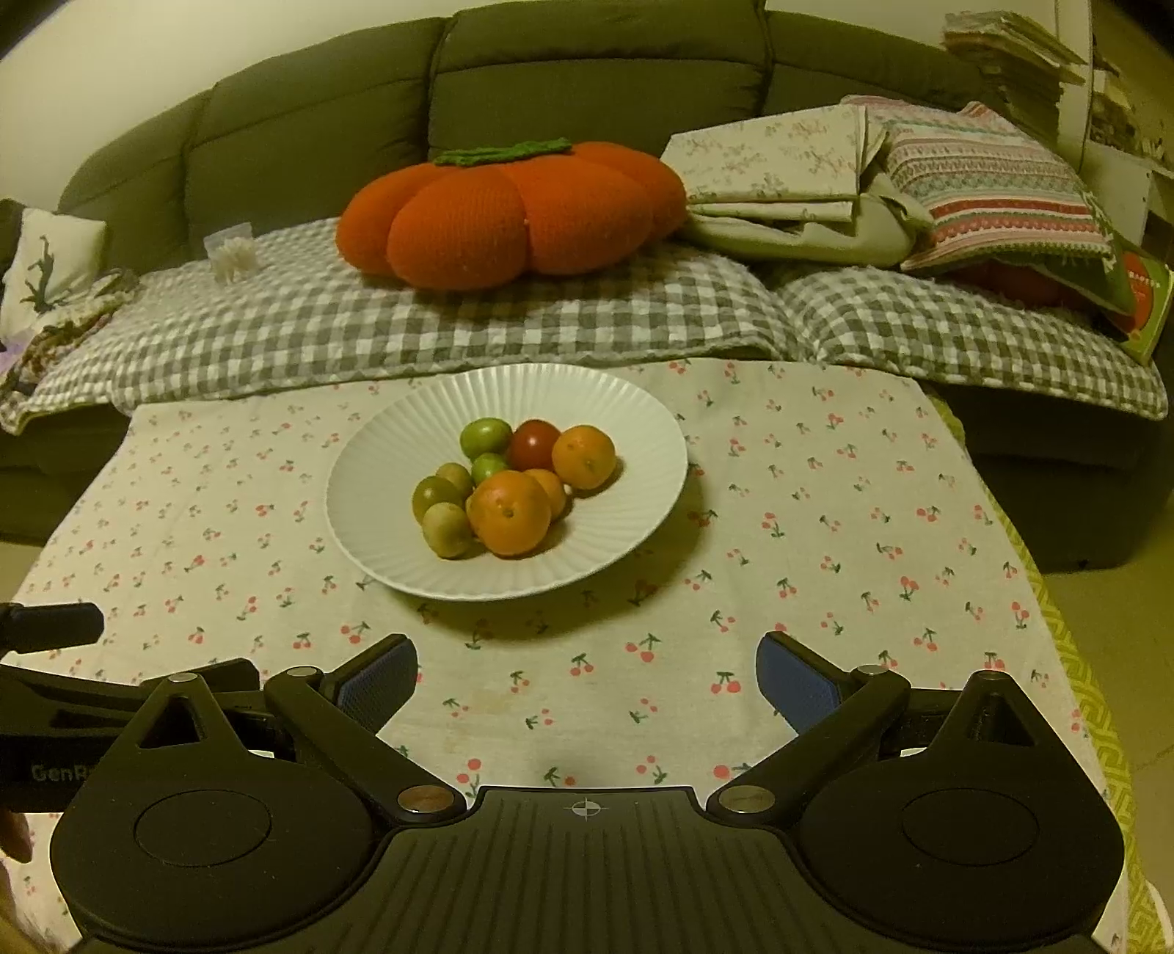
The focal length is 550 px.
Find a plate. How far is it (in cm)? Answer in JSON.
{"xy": [412, 558], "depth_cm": 27.0}
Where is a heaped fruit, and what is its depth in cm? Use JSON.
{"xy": [507, 492], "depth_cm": 26.5}
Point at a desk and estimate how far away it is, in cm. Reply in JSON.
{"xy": [808, 588], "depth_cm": 27.7}
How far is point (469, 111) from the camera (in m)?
0.757
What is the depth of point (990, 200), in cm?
41.4
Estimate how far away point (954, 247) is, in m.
0.444
